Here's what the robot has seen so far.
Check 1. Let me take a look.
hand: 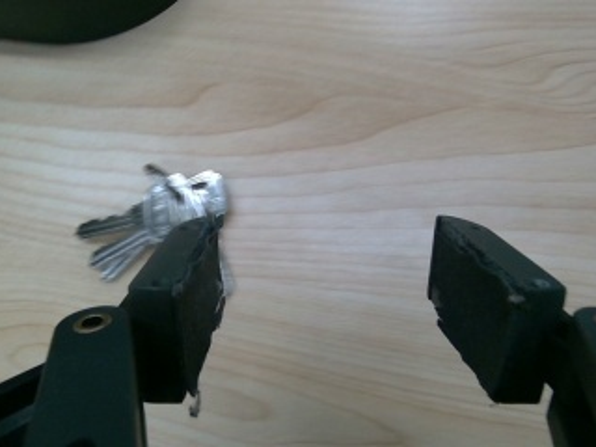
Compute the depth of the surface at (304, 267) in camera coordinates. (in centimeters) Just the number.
16.1
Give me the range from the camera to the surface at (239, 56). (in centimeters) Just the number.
18.9
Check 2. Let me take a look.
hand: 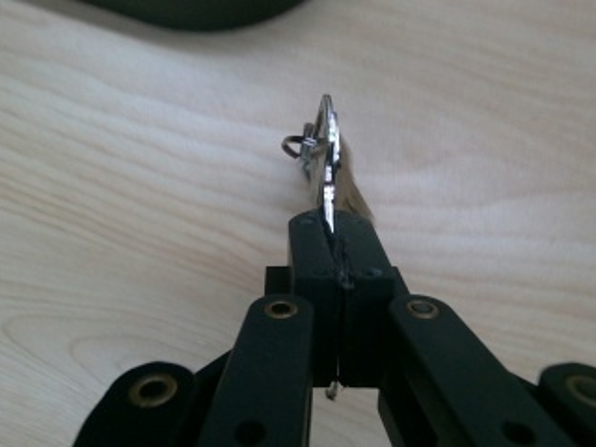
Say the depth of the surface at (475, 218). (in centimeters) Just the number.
17.4
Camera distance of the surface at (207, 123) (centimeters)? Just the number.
17.5
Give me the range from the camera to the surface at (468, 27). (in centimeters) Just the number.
17.9
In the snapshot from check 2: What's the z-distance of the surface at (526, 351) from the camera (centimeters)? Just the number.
17.1
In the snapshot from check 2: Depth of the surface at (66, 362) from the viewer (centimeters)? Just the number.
16.7
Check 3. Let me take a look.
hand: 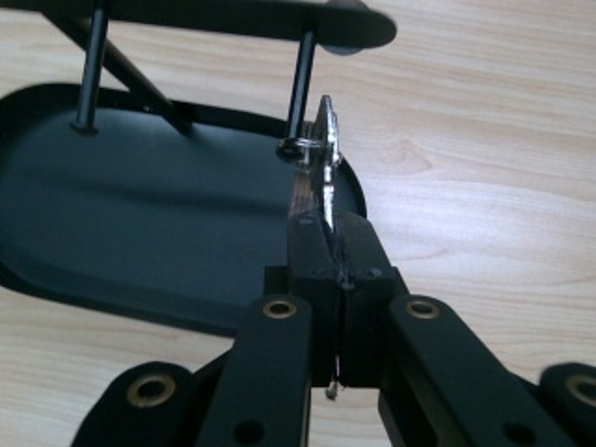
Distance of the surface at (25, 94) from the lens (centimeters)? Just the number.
31.0
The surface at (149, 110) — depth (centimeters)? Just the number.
31.1
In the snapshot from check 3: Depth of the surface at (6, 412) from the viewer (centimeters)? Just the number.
29.2
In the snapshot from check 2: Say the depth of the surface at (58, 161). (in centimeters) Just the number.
17.3
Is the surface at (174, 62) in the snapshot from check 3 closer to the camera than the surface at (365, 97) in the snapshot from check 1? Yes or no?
No.
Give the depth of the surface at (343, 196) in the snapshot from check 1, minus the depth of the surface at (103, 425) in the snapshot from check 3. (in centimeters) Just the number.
11.7
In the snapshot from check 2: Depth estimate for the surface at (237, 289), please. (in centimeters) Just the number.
17.0
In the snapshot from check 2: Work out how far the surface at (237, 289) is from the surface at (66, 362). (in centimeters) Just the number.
7.8
